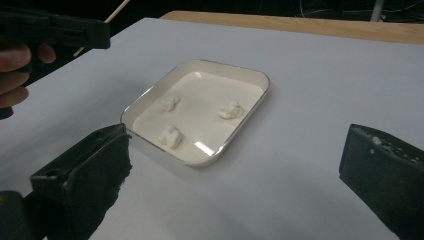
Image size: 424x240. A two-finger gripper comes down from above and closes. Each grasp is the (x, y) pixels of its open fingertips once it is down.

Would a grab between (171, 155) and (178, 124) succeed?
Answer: No

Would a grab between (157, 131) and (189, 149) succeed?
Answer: Yes

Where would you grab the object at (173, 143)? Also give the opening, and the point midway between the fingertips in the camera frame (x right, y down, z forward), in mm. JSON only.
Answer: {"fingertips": [[160, 133], [185, 146]], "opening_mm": 40, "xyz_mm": [-44, 22, 245]}

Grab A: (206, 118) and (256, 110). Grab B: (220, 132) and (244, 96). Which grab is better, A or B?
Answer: B

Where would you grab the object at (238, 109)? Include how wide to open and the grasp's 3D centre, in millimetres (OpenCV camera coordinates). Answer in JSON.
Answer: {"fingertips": [[225, 125], [239, 101]], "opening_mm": 41, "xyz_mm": [24, -8, 251]}

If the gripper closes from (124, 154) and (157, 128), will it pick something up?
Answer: Yes

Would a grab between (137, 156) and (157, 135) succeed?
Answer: Yes

